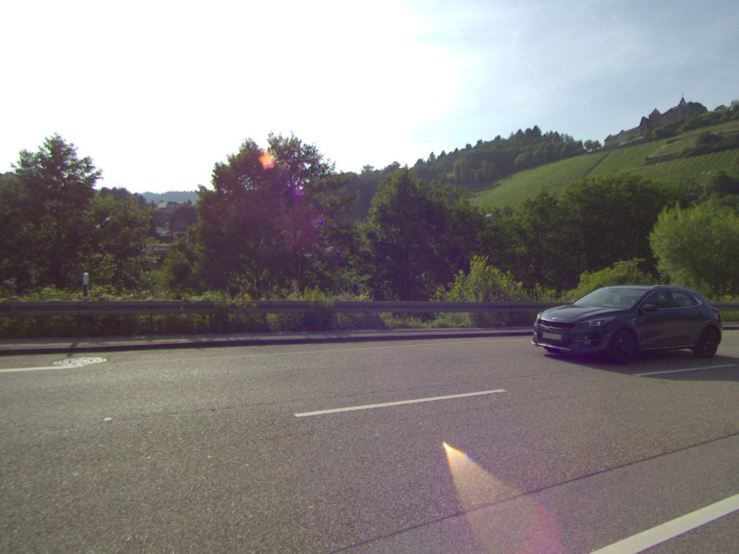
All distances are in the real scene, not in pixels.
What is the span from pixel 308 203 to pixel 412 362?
29773 millimetres

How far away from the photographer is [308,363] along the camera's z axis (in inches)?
311

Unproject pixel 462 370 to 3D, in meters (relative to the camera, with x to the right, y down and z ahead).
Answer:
(1.47, 1.43, 7.73)

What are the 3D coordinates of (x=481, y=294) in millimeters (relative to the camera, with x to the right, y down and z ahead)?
(3622, 557, 15722)

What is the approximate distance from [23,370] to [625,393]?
834 cm

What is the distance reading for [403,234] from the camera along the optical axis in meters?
37.1

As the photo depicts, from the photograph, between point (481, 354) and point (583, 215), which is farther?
point (583, 215)

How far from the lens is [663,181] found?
229ft

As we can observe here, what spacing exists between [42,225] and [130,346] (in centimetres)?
2104

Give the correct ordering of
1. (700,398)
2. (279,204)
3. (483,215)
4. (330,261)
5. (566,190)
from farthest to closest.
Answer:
(566,190), (483,215), (330,261), (279,204), (700,398)

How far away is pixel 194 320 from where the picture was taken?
11452 mm

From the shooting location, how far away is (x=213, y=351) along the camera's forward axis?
884 centimetres

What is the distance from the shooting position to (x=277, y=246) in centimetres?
2950

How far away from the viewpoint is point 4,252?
1925cm

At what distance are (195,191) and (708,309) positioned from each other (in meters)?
26.8

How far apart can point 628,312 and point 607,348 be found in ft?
3.91

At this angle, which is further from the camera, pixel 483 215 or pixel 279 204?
pixel 483 215

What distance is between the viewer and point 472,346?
1031cm

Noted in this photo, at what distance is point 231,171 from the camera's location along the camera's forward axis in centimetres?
2817

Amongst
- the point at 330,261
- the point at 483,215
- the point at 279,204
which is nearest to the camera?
the point at 279,204

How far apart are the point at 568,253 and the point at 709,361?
48854 millimetres

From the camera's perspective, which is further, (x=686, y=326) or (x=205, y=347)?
(x=686, y=326)

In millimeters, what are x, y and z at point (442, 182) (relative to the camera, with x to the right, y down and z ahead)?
(6964, -8601, 46304)
